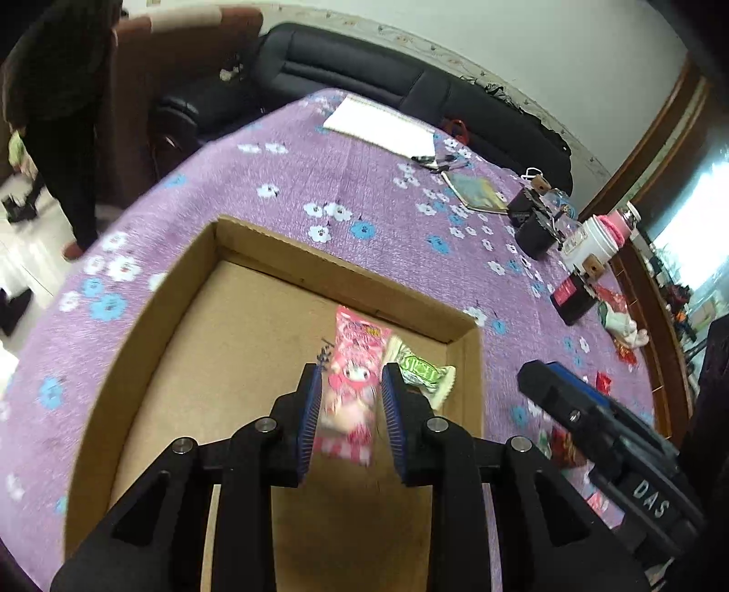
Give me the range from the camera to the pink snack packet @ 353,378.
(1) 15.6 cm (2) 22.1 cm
1
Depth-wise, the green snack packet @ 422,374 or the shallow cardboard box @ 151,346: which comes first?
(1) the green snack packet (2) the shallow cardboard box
2
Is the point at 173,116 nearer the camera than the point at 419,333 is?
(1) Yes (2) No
2
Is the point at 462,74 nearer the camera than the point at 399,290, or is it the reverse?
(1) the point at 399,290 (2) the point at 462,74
1
